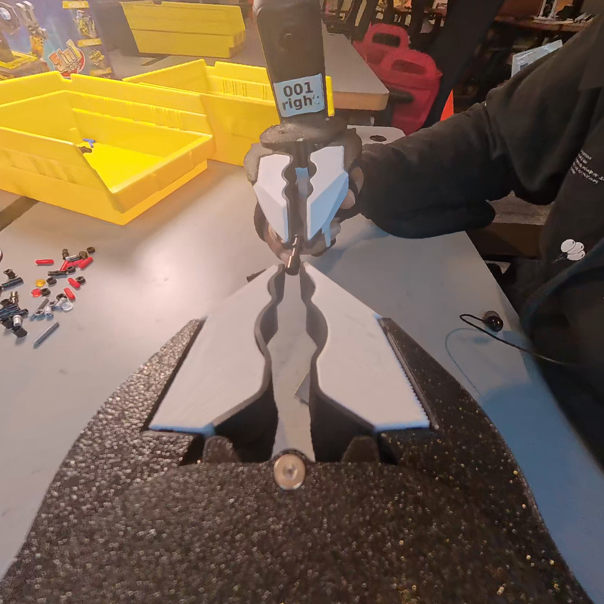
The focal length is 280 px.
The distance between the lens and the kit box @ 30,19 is 411 mm.
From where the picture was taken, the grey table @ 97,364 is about 226 mm away.
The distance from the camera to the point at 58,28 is 442 mm.
